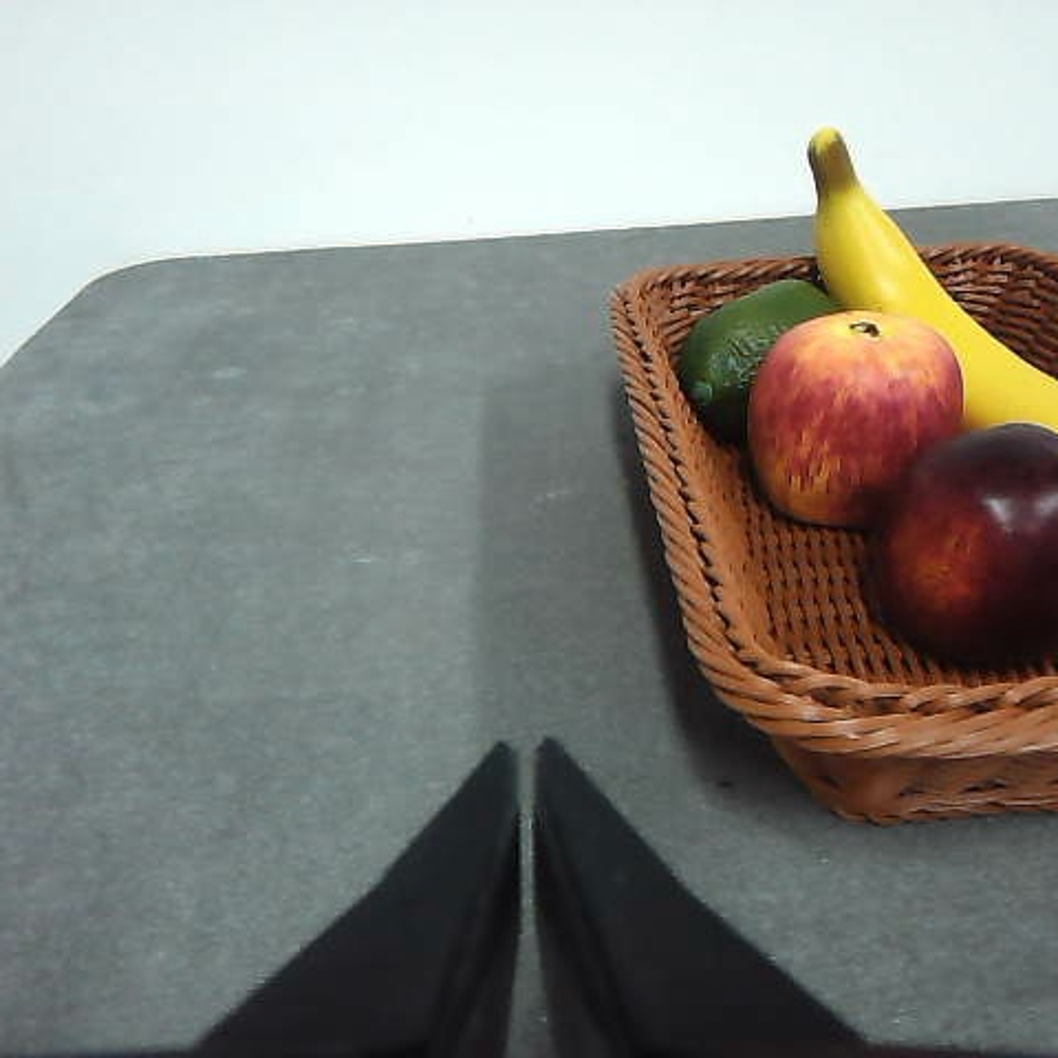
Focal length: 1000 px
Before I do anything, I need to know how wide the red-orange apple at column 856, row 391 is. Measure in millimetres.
Roughly 67 millimetres.
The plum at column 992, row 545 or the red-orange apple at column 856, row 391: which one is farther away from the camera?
That would be the red-orange apple.
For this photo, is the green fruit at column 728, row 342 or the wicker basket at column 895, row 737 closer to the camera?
The closer one is the wicker basket.
